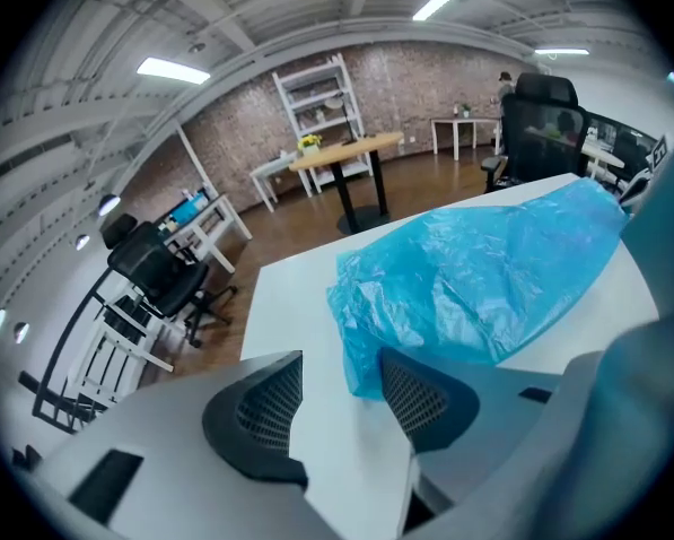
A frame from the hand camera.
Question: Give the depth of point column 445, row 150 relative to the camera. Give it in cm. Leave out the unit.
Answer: 284.6

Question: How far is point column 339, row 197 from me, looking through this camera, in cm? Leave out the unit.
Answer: 238.3

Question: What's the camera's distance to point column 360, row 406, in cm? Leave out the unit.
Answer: 10.2

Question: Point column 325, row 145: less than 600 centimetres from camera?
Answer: Yes

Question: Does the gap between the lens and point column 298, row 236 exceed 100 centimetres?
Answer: Yes

